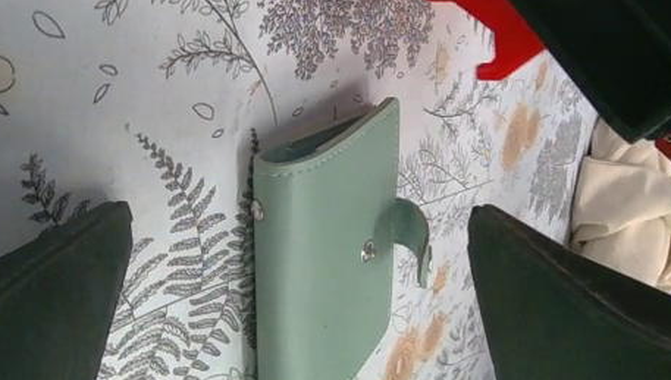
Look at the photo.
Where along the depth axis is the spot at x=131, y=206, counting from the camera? Roughly 6.0 inches.
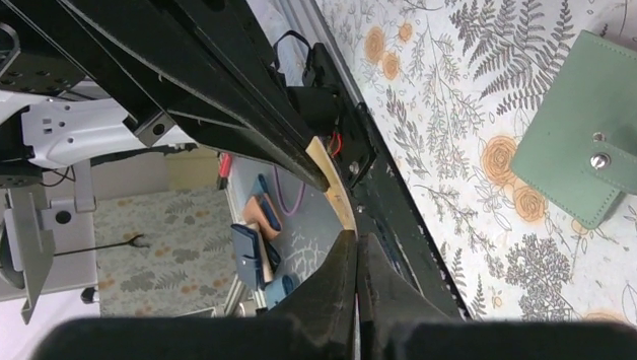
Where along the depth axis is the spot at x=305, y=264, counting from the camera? Roughly 27.2 inches.
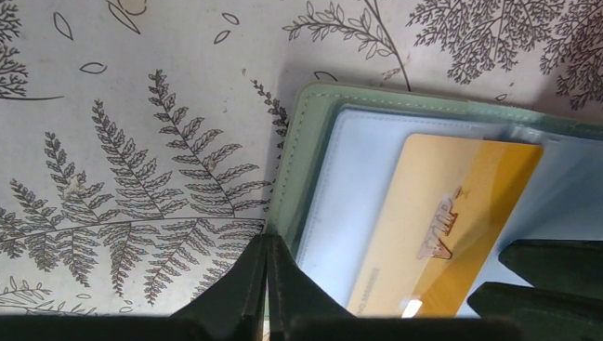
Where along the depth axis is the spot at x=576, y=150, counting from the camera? Roughly 6.0 inches.
